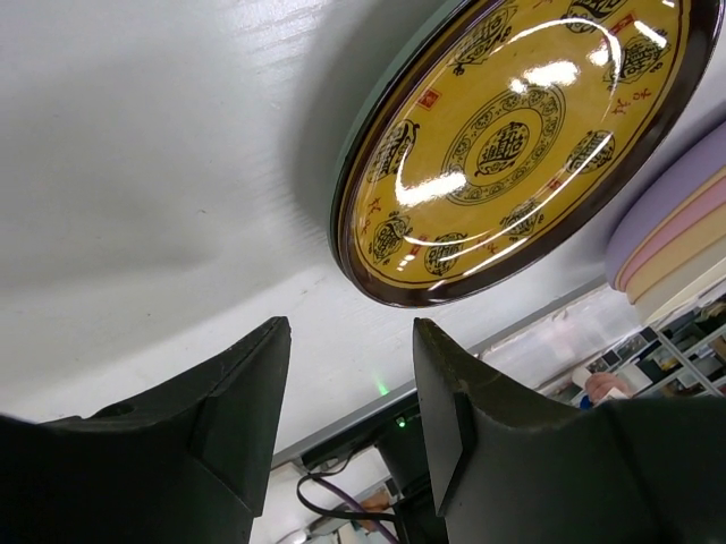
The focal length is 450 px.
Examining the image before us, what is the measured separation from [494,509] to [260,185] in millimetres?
110

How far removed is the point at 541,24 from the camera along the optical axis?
0.129 meters

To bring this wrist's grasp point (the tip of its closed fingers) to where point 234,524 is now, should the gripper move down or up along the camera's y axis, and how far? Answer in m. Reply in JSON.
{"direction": "down", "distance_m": 0.035}

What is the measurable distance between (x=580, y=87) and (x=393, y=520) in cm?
37.0

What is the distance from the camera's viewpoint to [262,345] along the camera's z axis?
116 mm

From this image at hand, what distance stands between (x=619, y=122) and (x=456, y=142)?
8.2 centimetres

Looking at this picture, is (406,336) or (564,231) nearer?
(564,231)

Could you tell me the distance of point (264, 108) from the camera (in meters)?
0.118

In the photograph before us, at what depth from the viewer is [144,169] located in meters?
0.115

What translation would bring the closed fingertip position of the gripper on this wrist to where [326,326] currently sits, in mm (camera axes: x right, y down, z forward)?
(-15, 9, 85)

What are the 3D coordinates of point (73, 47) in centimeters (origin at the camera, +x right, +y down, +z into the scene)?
(-5.8, -4.6, 8.7)

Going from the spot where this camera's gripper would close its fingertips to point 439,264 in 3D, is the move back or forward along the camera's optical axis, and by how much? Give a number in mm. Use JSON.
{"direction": "forward", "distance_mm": 57}

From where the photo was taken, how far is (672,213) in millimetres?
271

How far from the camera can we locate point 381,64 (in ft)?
0.410

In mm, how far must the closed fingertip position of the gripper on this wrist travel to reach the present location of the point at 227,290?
54

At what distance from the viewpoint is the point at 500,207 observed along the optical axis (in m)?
0.200

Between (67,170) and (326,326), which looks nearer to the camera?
(67,170)

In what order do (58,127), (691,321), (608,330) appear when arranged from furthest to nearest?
(691,321), (608,330), (58,127)

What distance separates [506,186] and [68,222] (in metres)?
0.159

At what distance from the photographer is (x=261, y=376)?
0.113 m

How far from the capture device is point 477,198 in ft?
0.610

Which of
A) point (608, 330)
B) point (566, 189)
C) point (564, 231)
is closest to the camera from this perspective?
point (566, 189)

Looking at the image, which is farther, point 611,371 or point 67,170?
point 611,371

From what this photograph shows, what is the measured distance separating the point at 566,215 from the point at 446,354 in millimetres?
147

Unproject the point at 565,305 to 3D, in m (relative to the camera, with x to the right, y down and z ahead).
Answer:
(0.197, 0.027, 0.437)

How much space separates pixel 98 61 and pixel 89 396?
0.468 feet

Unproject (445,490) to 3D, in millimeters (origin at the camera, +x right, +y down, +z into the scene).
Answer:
(16, 44, 91)
